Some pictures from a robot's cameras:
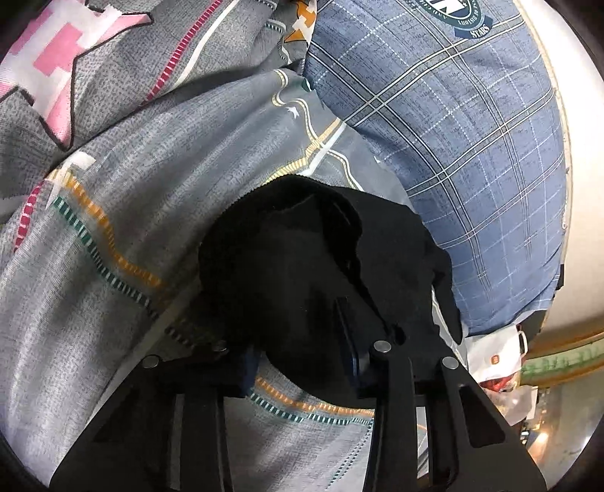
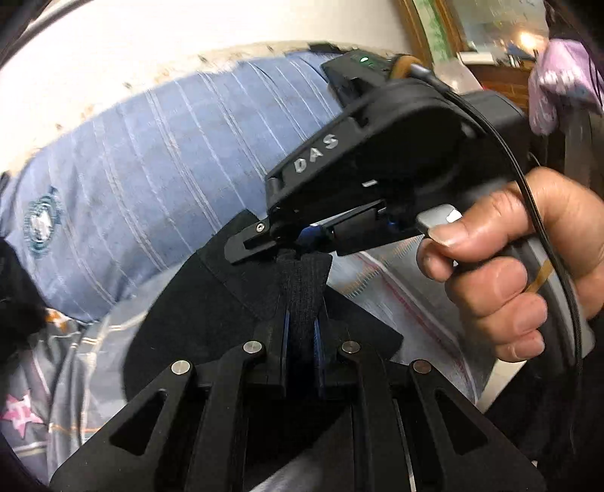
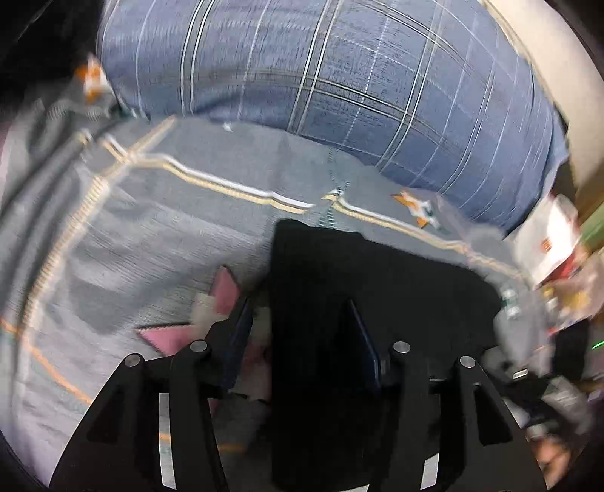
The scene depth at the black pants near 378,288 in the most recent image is fourteen centimetres.
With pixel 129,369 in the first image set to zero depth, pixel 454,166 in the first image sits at twenty-two centimetres.
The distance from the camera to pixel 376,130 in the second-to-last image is seven centimetres.
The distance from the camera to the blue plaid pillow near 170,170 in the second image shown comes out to forty-three centimetres.
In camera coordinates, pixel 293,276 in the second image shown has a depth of eleven centimetres.
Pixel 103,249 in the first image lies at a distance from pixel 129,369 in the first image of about five centimetres.
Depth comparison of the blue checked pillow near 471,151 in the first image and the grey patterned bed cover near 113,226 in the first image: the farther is the blue checked pillow.
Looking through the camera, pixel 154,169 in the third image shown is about seventeen centimetres away.
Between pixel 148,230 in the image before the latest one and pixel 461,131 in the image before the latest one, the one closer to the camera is pixel 461,131 in the image before the latest one.
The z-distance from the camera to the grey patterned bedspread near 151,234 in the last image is fourteen centimetres.
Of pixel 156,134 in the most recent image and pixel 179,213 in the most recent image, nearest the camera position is pixel 179,213 in the most recent image.
